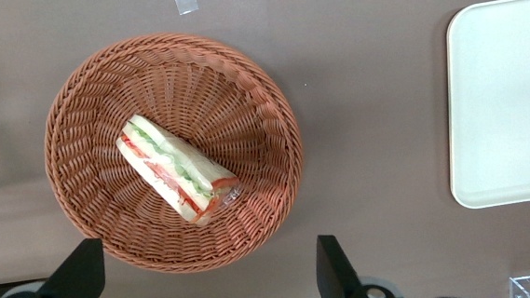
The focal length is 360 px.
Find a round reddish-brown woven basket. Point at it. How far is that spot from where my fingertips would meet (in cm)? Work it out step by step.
Where the fingertips would meet: pixel (207, 225), depth: about 16.3 cm
Round reddish-brown woven basket: pixel (191, 85), depth: about 43.6 cm
Ahead = object depth - fingertip depth = 43.6 - 16.3 = 27.3 cm
Right of the fingertips: about -4.0 cm
Down from the fingertips: about -8.2 cm
Distance = sqrt(ahead^2 + right^2 + down^2) = sqrt(27.3^2 + (-4.0)^2 + (-8.2)^2) = 28.8 cm
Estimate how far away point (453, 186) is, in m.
0.474
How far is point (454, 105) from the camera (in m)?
0.449
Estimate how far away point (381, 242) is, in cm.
50.2
